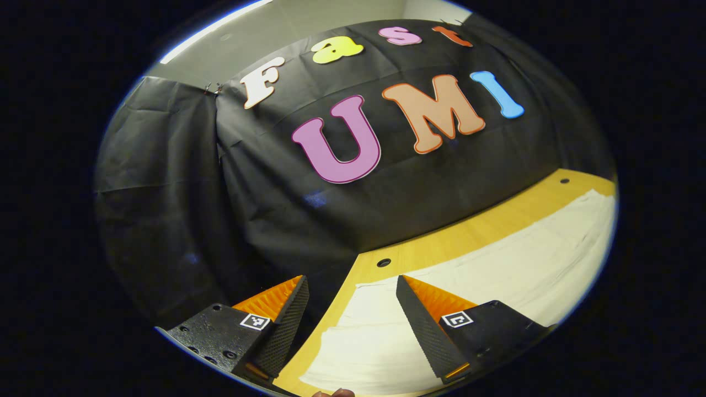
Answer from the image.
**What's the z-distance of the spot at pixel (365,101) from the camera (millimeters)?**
523 millimeters.

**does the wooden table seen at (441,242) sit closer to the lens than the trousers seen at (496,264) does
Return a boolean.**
False

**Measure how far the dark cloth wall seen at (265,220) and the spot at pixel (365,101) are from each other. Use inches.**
26.4 inches.

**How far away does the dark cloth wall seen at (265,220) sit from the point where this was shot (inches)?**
27.1 inches.

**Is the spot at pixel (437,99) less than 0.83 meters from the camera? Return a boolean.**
True

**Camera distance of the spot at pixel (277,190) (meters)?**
0.662 meters.

